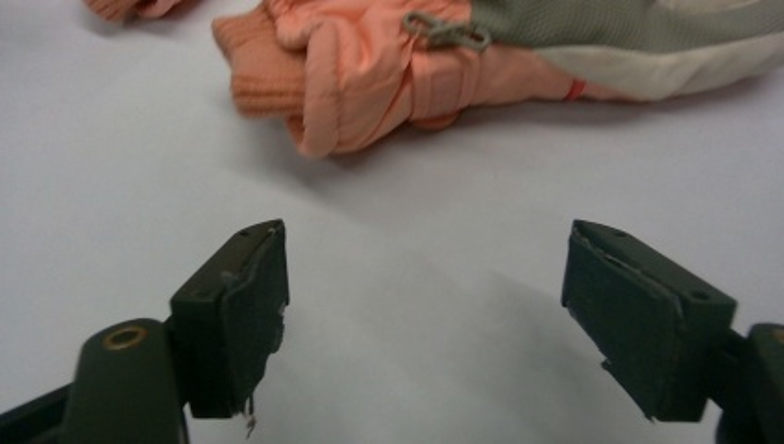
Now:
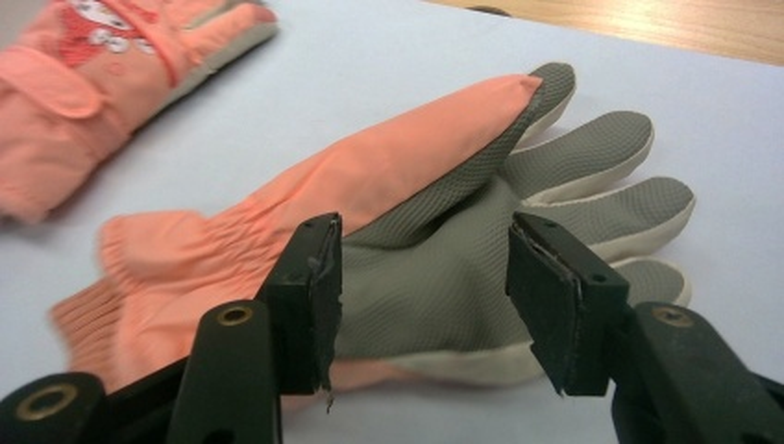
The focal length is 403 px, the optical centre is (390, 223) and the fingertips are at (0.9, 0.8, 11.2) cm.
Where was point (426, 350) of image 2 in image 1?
[584, 43]
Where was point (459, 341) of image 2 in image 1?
[614, 33]
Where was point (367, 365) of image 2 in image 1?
[516, 52]
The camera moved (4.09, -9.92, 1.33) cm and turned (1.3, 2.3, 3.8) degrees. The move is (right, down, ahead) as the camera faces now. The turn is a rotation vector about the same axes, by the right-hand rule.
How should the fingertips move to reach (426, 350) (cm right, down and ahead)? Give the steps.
In image 1: (584, 43)
Lens distortion: small
With the camera's turn undone = (584, 43) rotated by (-1.3, -2.3, -3.8) degrees = (551, 45)
Parallax in y = 45 - 350 = -305 px
Pixels from centre = 45 - 223 = -178 px
Depth = (focal length * move down - pixels from centre * move ahead) / parallax = (403 * (-9.92) - (-178) * 1.33) / (-305) = (-3997.76 - (-236.74)) / (-305) = -3761.02 / (-305) = 12.3 cm
Right of the camera = (x - centre x) * depth / focal length = (426 - 390) * 12.3 / 403 = 1.1 cm
Down from the camera = (y - centre y) * depth / focal length = (350 - 223) * 12.3 / 403 = 3.9 cm
From the fingertips = (right, down, depth) - fingertips = (1.1, 3.9, 12.3) - (0.9, 0.8, 11.2) = (0.2, 3.1, 1.1) cm
Would closing now pinch that exact spot? no
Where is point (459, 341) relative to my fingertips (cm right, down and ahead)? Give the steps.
In image 1: (614, 33)
Lens distortion: small
With the camera's turn undone = (614, 33) rotated by (-1.3, -2.3, -3.8) degrees = (579, 34)
Parallax in y = 34 - 341 = -307 px
Pixels from centre = 34 - 223 = -189 px
Depth = (focal length * move down - pixels from centre * move ahead) / parallax = (403 * (-9.92) - (-189) * 1.33) / (-307) = (-3997.76 - (-251.37)) / (-307) = -3746.39 / (-307) = 12.2 cm
Right of the camera = (x - centre x) * depth / focal length = (459 - 390) * 12.2 / 403 = 2.1 cm
Down from the camera = (y - centre y) * depth / focal length = (341 - 223) * 12.2 / 403 = 3.6 cm
From the fingertips = (right, down, depth) - fingertips = (2.1, 3.6, 12.2) - (0.9, 0.8, 11.2) = (1.2, 2.8, 1.0) cm
Would closing now pinch that exact spot? no
